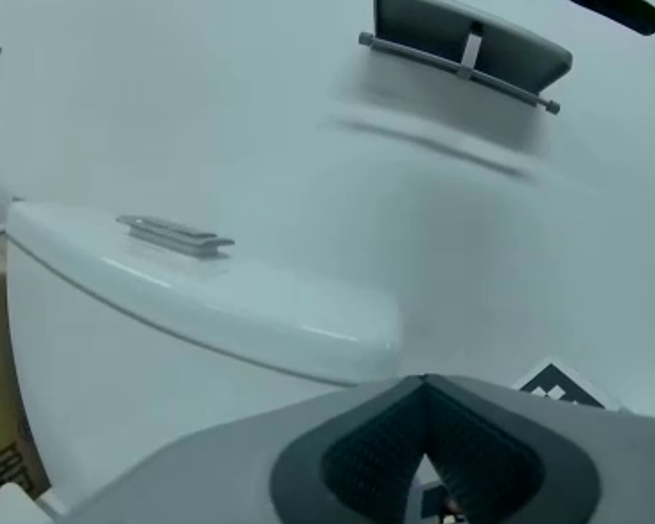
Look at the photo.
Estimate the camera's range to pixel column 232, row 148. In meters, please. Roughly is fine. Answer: 0.40 m
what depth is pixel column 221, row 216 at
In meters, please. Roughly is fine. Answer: 0.41 m
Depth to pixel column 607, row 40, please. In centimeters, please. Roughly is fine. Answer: 24 cm
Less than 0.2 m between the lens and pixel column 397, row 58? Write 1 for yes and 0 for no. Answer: 0
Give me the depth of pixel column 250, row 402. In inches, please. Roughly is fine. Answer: 6 in
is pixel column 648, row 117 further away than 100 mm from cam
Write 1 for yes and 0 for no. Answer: 1
